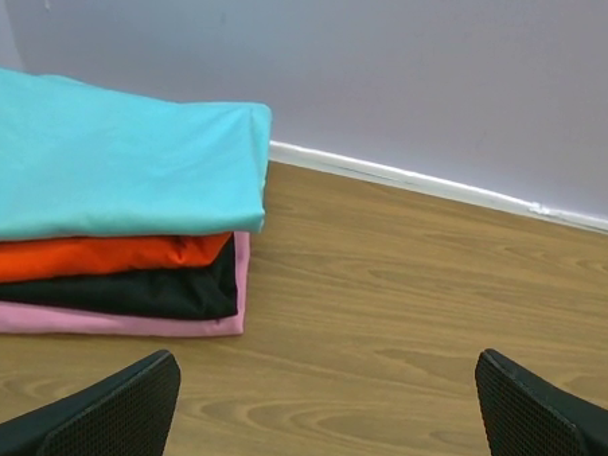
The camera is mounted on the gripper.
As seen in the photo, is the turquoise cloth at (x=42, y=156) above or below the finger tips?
In the photo, the turquoise cloth at (x=42, y=156) is above the finger tips.

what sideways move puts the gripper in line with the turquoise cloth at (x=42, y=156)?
It's 228 millimeters left.

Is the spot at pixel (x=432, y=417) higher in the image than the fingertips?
No.

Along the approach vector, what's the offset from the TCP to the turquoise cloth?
I'd say 260 millimeters.

